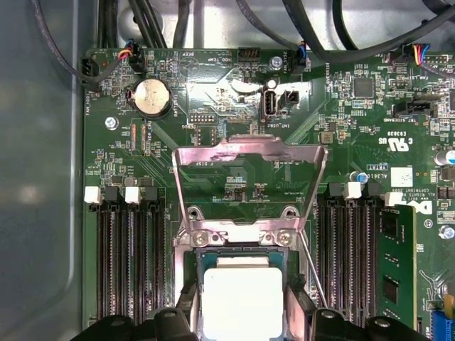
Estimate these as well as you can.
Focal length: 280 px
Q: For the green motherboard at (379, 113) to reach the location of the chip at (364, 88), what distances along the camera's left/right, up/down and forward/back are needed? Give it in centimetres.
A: Left: 1.0 centimetres, up: 1.5 centimetres, back: 0.1 centimetres.
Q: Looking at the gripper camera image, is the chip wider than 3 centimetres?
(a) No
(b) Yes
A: (a)
